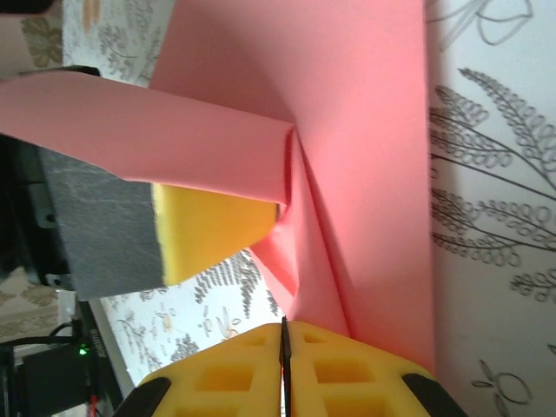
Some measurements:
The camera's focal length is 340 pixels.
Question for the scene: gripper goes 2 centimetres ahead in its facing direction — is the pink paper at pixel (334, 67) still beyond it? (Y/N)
Y
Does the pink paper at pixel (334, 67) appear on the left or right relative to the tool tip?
right
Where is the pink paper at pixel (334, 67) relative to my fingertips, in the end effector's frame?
right: 1.4 centimetres, up: 6.7 centimetres and forward: 3.1 centimetres
